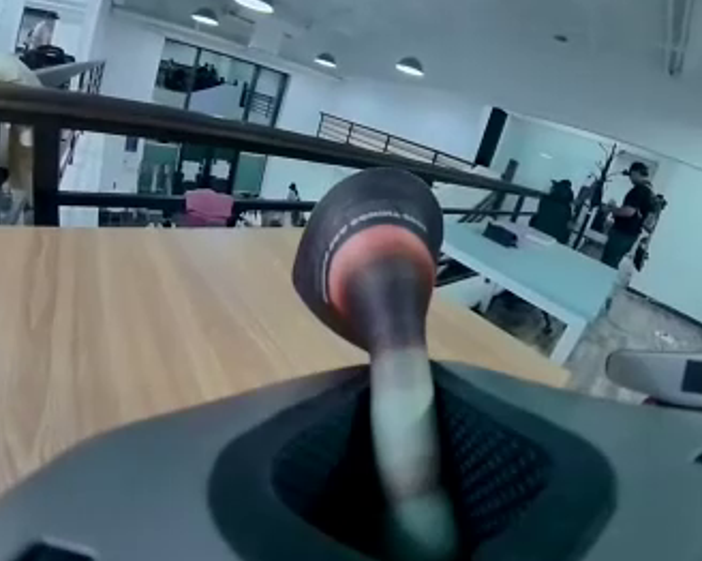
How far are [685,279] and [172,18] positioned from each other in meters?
9.787

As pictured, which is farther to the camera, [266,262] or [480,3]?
[480,3]

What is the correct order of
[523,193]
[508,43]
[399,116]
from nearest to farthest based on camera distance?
[523,193]
[508,43]
[399,116]

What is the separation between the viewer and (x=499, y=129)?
5.094 meters

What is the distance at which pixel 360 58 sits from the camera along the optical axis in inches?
232.10

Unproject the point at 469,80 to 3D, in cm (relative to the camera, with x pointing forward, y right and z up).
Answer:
(465.4, 206.0, 345.7)

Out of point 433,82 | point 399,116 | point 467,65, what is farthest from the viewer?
point 399,116

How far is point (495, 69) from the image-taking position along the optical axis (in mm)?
4260

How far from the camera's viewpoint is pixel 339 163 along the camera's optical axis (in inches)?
41.16

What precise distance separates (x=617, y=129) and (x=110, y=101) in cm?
539.8

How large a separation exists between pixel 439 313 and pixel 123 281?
0.630 metres

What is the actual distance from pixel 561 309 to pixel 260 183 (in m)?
8.072

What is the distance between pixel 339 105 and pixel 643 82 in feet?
20.215

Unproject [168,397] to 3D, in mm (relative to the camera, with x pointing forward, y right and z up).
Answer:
(376, -219, -147)

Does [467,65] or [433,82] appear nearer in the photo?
[467,65]

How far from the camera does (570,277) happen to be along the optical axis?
127.9cm

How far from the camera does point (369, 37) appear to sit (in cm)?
552.0

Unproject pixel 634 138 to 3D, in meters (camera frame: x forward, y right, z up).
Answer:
(3.190, 3.973, 1.801)

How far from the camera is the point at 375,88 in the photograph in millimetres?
6203

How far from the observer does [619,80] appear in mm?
3047

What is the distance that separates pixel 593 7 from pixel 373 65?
14.656ft

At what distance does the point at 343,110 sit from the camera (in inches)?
268.45

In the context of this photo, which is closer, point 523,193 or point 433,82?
point 523,193
